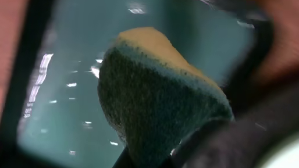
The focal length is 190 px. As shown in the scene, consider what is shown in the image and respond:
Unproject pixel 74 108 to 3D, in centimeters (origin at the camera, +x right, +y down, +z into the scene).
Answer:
(-8.2, 2.7, 20.5)

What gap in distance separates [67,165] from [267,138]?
244 mm

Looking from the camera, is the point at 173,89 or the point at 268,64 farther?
the point at 268,64

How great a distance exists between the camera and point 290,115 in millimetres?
204

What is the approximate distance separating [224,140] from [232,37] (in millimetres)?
116

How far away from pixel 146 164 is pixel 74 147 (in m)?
0.178

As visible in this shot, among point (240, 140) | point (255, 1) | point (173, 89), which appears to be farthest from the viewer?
point (240, 140)

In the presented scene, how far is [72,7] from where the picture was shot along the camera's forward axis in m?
0.169

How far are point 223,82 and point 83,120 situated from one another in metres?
0.155

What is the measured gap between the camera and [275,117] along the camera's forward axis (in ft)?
0.673

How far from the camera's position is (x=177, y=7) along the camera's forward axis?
6.61 inches

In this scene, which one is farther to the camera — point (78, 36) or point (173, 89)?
point (78, 36)

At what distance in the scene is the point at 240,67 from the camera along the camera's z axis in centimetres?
18.7

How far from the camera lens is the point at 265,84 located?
0.633 feet

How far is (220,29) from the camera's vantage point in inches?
6.82

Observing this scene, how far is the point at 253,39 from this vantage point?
0.579 ft

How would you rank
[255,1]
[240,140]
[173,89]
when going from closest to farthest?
1. [173,89]
2. [255,1]
3. [240,140]

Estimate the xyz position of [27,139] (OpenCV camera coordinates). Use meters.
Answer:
(-0.150, 0.068, 0.225)

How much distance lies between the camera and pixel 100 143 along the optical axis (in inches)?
8.74

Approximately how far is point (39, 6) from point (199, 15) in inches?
5.73

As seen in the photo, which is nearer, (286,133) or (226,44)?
(226,44)

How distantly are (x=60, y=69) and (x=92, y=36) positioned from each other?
0.050 m

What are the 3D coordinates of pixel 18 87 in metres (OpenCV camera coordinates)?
(-0.143, 0.004, 0.201)
